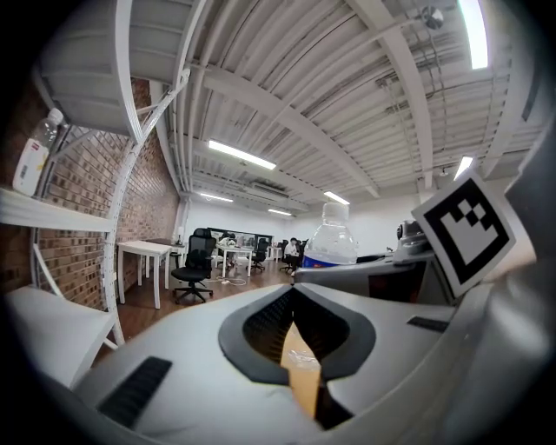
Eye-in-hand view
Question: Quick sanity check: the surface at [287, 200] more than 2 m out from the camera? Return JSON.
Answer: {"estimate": true}

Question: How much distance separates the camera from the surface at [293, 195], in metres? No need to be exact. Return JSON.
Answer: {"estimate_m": 4.5}

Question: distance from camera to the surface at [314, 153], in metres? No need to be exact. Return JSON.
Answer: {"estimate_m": 2.5}

